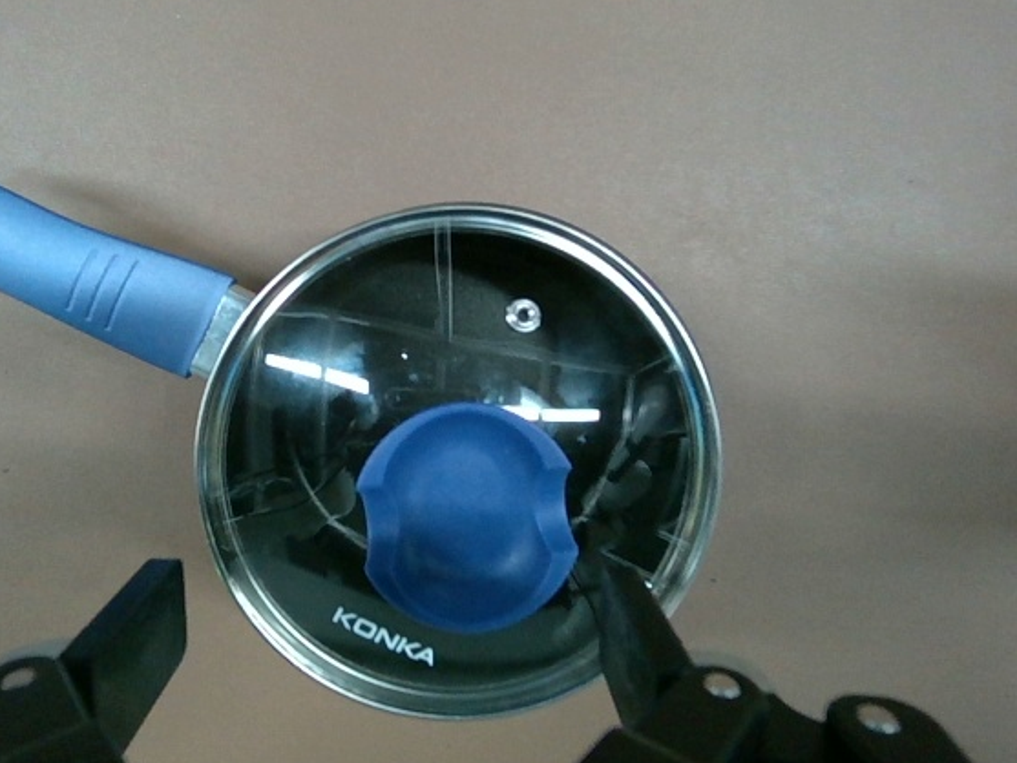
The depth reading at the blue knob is eighteen centimetres.
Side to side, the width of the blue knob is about five centimetres.
